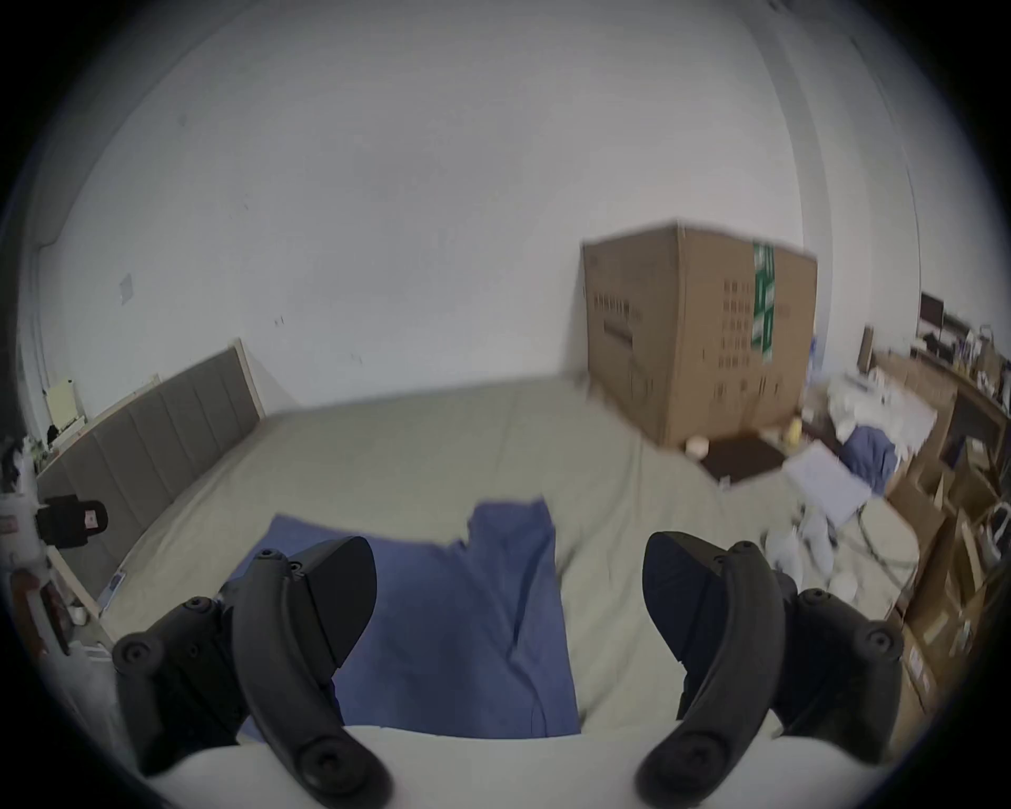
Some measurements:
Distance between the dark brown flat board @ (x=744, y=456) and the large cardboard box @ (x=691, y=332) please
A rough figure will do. 34 cm.
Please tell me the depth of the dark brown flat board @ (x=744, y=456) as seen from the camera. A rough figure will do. 57 cm.
